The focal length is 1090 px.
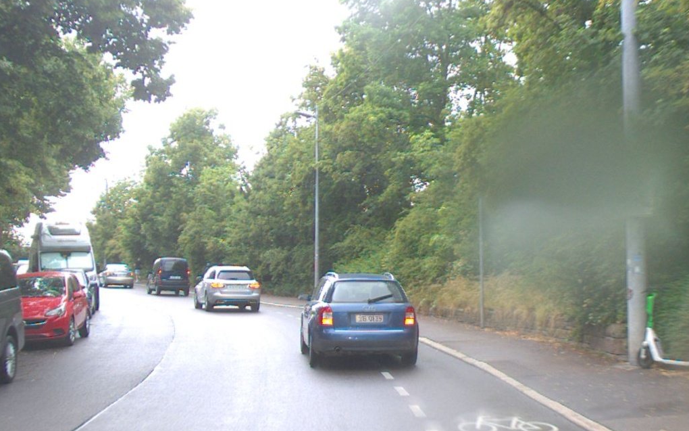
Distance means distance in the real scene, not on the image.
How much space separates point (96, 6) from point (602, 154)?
28.2ft

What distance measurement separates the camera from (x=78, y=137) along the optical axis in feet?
84.4

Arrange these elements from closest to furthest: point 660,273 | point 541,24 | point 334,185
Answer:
point 660,273 → point 541,24 → point 334,185

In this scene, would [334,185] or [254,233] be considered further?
[254,233]

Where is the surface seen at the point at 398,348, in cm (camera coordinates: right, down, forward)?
(81, 190, 1629)

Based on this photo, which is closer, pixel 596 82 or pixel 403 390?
pixel 403 390

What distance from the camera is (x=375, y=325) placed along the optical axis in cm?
1627

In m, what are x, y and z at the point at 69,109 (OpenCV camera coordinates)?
(-6.22, -2.27, 25.86)

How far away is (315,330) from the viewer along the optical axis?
1752 cm

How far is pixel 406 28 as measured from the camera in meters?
39.6

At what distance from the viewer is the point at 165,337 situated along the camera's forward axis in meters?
24.4

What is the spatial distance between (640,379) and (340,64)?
123ft

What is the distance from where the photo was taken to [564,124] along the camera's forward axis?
17.3 m

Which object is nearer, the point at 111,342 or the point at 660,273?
the point at 660,273

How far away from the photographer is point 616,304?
58.3 ft

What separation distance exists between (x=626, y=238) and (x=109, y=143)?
49.8 feet

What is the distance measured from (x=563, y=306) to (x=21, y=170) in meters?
15.9

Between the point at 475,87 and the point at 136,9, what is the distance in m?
21.5

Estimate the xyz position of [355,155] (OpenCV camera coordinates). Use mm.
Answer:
(486, -2334, 45408)

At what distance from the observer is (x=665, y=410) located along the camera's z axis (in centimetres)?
1093

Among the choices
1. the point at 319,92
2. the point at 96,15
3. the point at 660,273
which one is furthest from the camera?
the point at 319,92

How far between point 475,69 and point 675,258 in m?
23.5

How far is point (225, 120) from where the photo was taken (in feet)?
239
